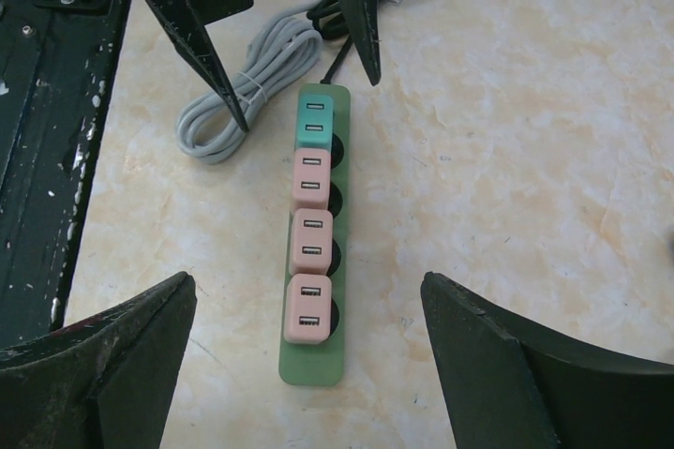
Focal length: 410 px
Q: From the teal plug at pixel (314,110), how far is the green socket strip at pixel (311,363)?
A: 18.1 centimeters
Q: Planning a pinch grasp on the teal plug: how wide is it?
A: 2.5 centimeters
